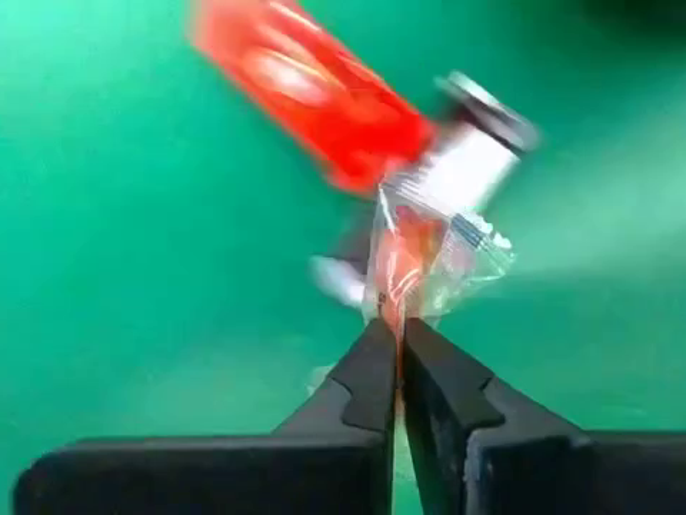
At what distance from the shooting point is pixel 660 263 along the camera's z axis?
0.158 m

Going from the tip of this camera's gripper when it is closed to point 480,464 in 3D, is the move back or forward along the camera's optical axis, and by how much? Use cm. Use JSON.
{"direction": "back", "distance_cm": 5.3}

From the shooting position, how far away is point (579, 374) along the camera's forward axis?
165 millimetres

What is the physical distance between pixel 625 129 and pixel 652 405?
99 millimetres

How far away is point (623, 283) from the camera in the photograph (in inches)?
6.33

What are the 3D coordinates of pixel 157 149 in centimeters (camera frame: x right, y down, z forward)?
(-7.4, -4.3, 18.9)

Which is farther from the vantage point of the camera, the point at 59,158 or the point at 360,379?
the point at 59,158

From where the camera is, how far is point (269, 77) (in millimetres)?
170

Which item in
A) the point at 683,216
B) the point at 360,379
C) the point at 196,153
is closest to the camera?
the point at 360,379

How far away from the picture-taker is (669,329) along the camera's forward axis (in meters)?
0.159

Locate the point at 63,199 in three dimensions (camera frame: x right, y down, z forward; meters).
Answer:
(-0.116, -0.024, 0.196)

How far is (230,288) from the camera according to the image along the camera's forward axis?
18.5 centimetres

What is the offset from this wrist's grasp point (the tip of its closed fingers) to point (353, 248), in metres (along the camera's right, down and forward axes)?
(-0.010, -0.022, 0.067)

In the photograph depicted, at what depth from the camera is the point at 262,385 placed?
184mm

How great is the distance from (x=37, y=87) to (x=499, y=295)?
0.205 metres

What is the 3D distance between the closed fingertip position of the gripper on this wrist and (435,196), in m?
0.070

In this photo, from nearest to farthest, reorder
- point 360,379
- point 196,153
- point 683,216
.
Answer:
point 360,379 < point 683,216 < point 196,153

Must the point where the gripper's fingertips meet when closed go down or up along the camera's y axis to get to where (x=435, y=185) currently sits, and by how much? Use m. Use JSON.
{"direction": "up", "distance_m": 0.045}

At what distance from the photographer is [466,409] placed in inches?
2.50

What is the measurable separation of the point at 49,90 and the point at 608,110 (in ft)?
0.720

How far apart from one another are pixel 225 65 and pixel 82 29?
68 mm

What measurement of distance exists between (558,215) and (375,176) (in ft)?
0.220

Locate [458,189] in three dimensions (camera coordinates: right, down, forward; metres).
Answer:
(0.041, -0.024, 0.164)

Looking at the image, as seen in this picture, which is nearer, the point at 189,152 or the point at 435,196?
the point at 435,196

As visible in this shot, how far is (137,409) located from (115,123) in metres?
0.117

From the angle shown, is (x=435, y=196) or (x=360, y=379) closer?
(x=360, y=379)

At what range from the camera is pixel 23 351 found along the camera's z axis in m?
0.201
